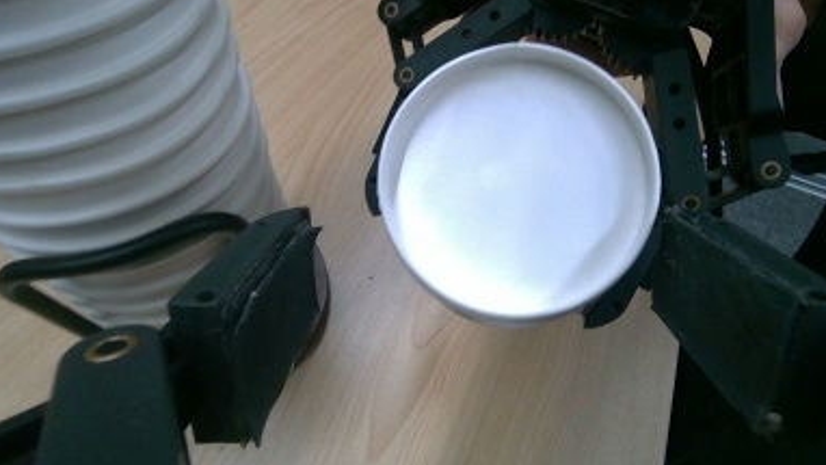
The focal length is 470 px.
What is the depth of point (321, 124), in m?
0.337
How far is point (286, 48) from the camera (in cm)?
38.6
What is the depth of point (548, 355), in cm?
24.9
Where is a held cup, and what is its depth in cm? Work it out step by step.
Location: (520, 180)
Edges: (420, 280), (617, 82)
Size in the image = √((617 - 420)² + (280 - 82)²) = 279 px
Actual size ≈ 6.1 cm
Distance from the camera = focal length · actual size / size in the image = 470 · 6.1 / 279 = 10.3 cm
